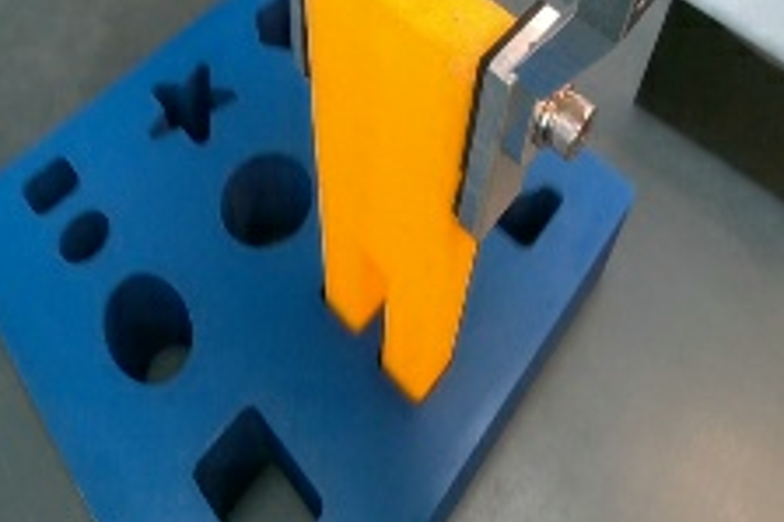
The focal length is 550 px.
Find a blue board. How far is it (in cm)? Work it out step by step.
Pixel: (169, 222)
Opposite edges: (3, 172), (473, 465)
Size in pixels = √((473 − 3)² + (465 − 172)²) = 554 px
Physical size ≈ 23.5 cm
Distance from the camera = focal length × physical size / size in pixels = 550 × 23.5 / 554 = 23.3 cm
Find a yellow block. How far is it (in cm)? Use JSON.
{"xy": [397, 43], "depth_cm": 12.1}
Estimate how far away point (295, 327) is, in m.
0.217
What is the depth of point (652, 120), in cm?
33.0
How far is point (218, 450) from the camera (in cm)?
20.2
